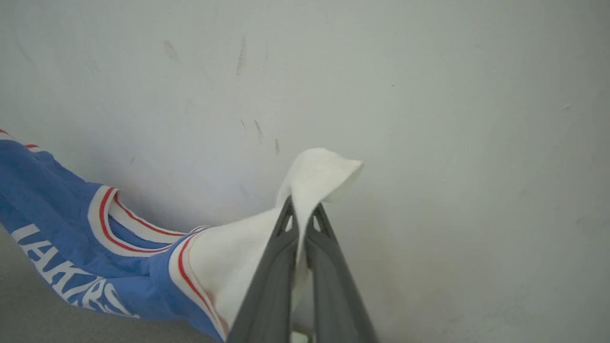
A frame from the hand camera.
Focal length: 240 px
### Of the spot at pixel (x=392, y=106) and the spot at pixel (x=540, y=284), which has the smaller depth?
spot at pixel (x=392, y=106)

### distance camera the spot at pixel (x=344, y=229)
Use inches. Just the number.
9.0

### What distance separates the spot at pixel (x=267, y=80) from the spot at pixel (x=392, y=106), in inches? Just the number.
3.5

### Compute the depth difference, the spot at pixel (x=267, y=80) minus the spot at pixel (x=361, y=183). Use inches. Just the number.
-1.1

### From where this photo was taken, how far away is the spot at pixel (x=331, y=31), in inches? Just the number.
5.6

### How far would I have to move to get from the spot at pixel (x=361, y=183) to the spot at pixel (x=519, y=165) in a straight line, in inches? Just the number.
4.3

